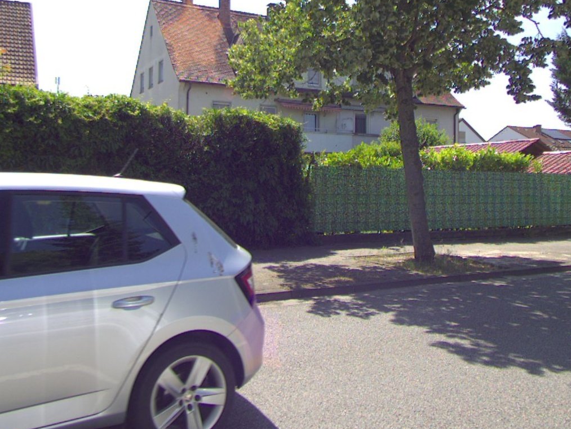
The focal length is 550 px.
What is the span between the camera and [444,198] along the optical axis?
14.2m

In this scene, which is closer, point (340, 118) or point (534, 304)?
point (534, 304)

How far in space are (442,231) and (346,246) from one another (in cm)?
322

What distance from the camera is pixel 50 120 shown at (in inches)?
343

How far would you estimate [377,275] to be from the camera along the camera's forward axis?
877cm

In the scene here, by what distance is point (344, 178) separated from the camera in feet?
40.9

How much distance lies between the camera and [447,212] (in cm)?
1429

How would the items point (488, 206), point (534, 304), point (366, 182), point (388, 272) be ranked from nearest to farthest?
point (534, 304) < point (388, 272) < point (366, 182) < point (488, 206)

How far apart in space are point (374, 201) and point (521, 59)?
14.1 feet

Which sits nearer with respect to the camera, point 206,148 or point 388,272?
point 388,272

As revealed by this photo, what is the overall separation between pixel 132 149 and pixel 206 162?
1463 millimetres

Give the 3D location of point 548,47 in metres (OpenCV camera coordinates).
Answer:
(4.42, -2.73, 9.55)

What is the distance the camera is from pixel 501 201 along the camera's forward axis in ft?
50.2

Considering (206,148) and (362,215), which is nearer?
(206,148)

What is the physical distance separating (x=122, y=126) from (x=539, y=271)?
7.53m

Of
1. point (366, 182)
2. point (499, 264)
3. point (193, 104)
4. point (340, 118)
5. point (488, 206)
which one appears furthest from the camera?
point (340, 118)

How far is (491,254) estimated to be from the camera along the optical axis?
11.2 meters

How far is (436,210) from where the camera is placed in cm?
1406

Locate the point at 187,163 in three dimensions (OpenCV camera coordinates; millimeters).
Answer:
(-1852, -918, 10326)

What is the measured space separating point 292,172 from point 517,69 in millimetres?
4501

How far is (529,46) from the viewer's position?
32.6 ft

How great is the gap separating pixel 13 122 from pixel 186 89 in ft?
72.5

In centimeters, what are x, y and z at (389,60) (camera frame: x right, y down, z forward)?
(163, -234, 877)
